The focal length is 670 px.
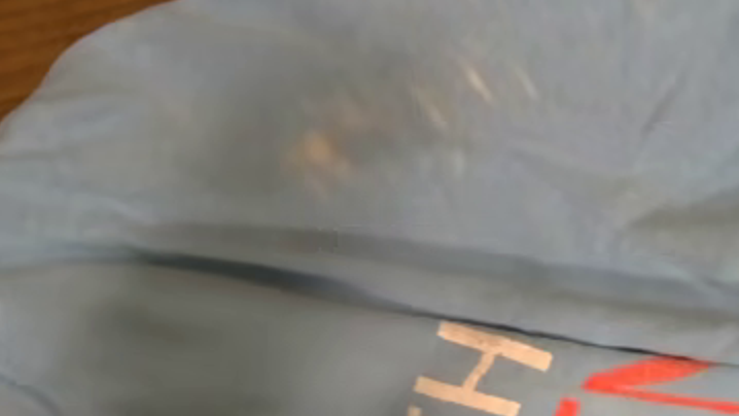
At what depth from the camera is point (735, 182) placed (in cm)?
21.0

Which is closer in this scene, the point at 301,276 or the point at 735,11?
the point at 301,276

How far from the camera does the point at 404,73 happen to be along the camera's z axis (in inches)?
8.18

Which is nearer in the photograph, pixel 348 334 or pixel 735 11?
pixel 348 334

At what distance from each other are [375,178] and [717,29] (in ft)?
0.408

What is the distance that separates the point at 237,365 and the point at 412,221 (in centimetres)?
6.5

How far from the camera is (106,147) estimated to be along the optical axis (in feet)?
0.663

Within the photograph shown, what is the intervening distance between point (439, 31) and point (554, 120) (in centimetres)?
4.6

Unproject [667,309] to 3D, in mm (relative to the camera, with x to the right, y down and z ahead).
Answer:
(92, 31, 198)

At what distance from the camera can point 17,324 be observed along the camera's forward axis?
0.191 meters

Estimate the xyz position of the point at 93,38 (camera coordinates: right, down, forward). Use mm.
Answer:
(-82, -50, 206)

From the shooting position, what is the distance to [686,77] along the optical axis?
213 mm

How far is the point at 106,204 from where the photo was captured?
20.0 centimetres

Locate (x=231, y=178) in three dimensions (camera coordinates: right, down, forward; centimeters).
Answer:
(-4.0, -0.9, 20.0)

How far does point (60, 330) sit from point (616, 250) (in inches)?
6.46

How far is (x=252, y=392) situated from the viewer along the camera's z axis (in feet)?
0.630

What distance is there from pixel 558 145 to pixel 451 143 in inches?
1.36

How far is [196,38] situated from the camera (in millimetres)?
207

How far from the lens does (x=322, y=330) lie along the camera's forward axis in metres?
0.193

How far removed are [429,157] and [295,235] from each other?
1.82 inches

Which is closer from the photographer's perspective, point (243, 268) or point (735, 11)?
point (243, 268)
